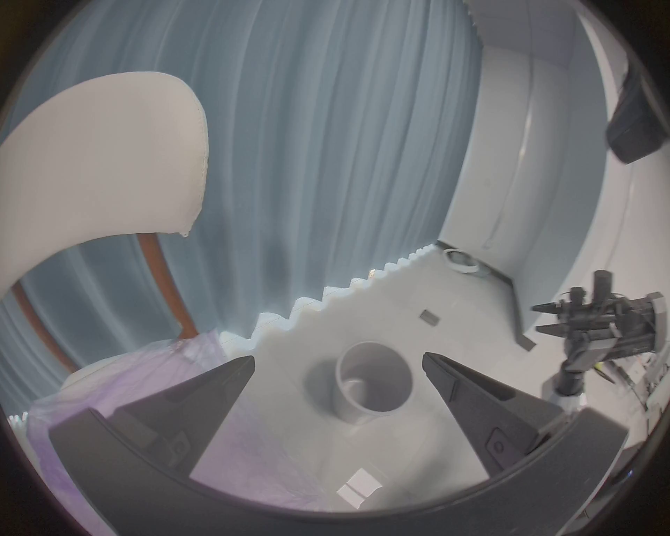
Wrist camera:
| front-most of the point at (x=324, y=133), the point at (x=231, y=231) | point at (x=231, y=231) |
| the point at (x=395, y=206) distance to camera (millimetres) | 1035 |
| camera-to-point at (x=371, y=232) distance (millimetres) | 1006 |
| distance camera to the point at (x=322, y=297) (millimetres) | 925 |
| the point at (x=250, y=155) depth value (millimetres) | 394 |
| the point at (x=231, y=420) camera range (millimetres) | 426 |
